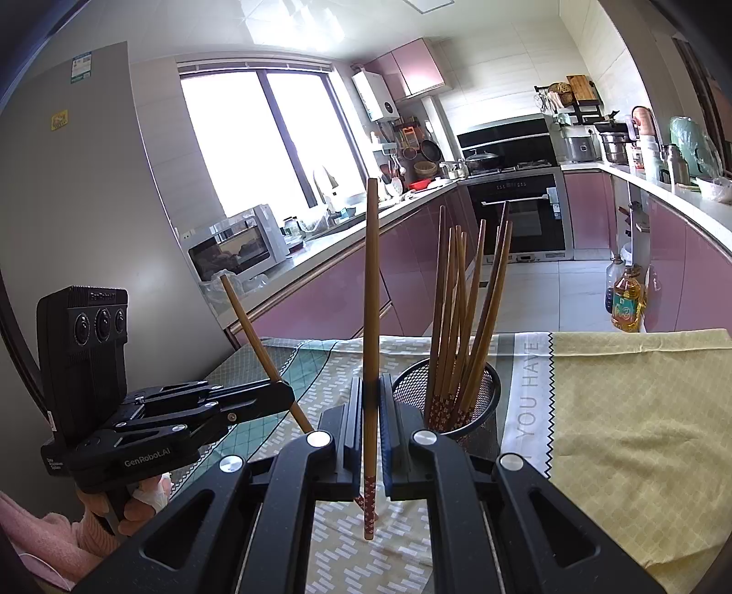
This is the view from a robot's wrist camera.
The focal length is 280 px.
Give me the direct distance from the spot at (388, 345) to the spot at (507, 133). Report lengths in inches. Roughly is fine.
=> The actual distance between the spot at (388, 345) and the spot at (507, 133) is close to 99 in.
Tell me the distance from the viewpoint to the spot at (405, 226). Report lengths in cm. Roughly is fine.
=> From the viewpoint of this photo, the spot at (405, 226) is 145 cm away.
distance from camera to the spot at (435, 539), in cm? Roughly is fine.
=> In this image, the depth of the spot at (435, 539) is roughly 5 cm.
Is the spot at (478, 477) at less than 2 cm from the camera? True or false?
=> false
